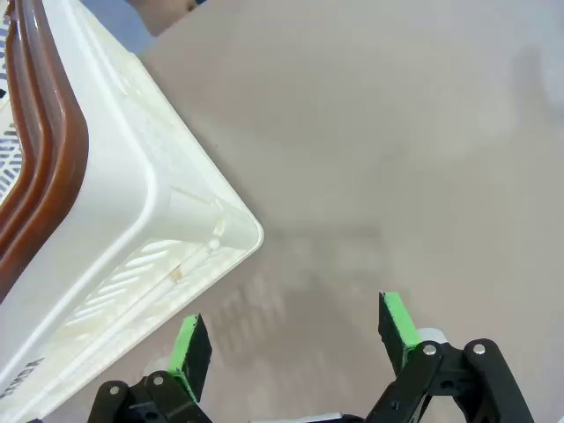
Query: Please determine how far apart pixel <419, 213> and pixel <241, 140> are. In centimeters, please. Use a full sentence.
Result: The vector from pixel <419, 213> to pixel <241, 140> has a length of 17 centimeters.
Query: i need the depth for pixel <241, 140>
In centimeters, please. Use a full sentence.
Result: As far as I can tell, pixel <241, 140> is 28 centimeters from the camera.
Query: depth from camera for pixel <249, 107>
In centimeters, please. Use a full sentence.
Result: Pixel <249, 107> sits 28 centimeters from the camera.
